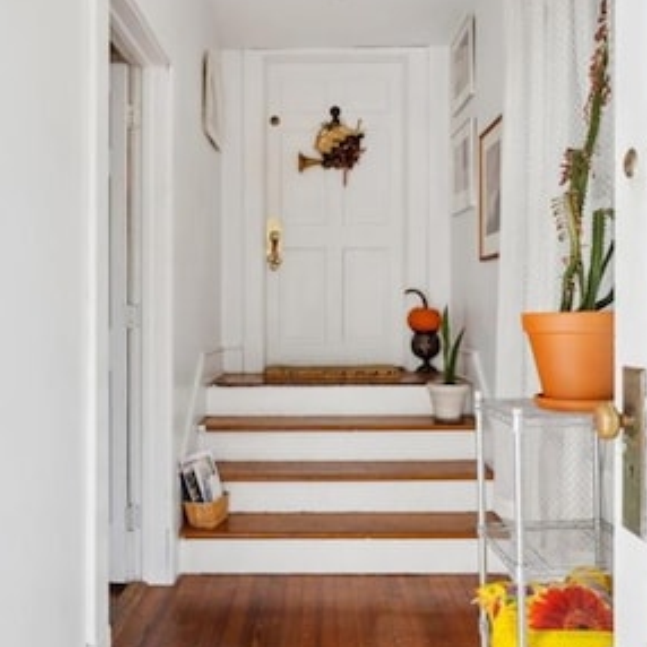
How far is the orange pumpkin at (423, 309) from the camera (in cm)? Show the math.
Opposite edges: (417, 288), (417, 333)
Physical size ≈ 24.6 cm
Apparent size = 333 − 288 = 45 px
Focal length ≈ 740 px
Depth = focal length × physical size ÷ apparent size = 740 × 24.6 ÷ 45 = 404.5 cm
